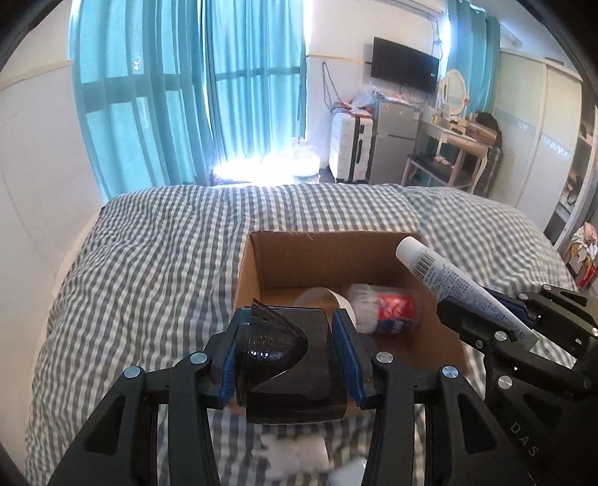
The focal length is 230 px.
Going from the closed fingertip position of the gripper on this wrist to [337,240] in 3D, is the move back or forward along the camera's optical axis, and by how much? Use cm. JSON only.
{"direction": "forward", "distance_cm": 13.5}

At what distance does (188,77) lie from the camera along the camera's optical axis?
117.6cm

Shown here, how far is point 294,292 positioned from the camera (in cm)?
32.5

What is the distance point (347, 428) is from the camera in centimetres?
20.5

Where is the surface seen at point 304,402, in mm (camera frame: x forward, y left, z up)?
(79, -6, -58)

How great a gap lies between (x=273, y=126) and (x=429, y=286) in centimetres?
228.3

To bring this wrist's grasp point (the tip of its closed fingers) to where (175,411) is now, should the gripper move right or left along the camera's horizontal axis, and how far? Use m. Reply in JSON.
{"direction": "left", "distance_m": 0.032}

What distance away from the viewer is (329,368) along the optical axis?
90mm

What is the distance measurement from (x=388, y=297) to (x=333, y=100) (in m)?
2.123

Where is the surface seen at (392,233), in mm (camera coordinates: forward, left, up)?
(257, -124, 28)

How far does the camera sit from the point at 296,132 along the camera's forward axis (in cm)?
204.8

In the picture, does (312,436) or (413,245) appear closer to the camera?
(413,245)

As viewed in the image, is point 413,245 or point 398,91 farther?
point 398,91

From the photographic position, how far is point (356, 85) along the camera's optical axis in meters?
1.616

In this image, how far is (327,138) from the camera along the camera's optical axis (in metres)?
2.008

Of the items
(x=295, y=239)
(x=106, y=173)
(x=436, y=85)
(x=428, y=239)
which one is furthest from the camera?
(x=436, y=85)

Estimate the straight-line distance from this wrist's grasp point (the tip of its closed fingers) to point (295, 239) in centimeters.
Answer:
14.3

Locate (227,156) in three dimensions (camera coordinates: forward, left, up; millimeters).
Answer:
(2135, 640, 1022)

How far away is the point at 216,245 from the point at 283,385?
343 mm

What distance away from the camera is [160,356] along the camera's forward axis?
25.2cm

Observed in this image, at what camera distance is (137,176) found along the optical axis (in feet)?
2.876

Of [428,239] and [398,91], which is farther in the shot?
[398,91]

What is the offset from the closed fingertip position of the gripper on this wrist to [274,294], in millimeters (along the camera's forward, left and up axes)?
(191, 22, -18)

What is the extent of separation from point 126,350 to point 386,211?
20.52 inches

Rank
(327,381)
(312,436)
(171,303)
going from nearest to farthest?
(327,381) → (312,436) → (171,303)

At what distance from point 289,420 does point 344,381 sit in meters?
0.029

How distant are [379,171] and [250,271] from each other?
76.81 inches
